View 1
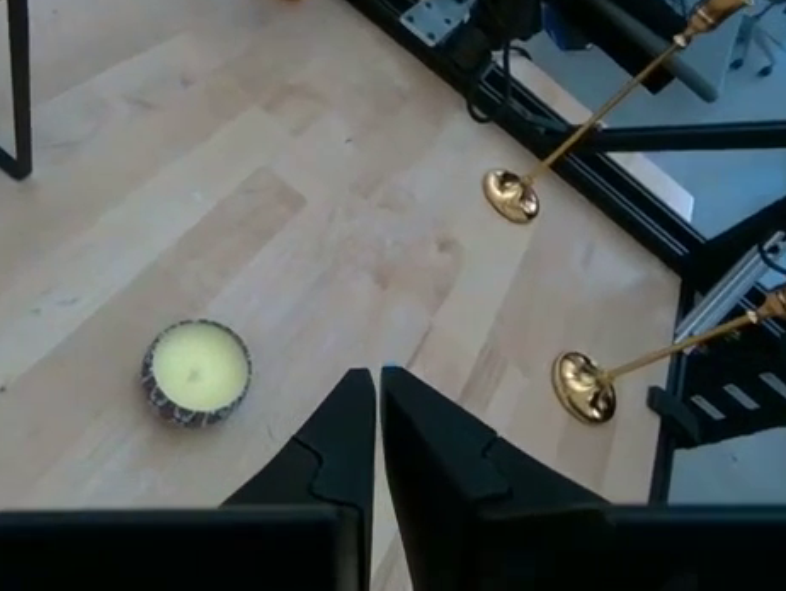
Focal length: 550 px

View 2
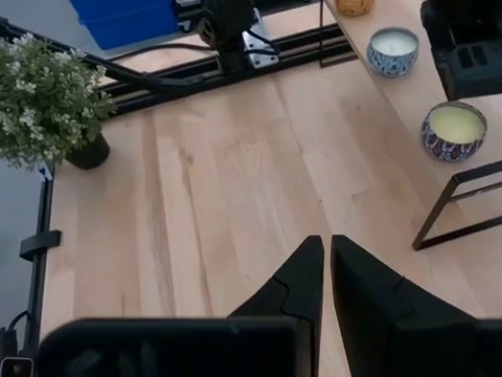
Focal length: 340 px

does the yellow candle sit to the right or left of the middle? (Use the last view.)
right
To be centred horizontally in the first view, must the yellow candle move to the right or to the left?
right
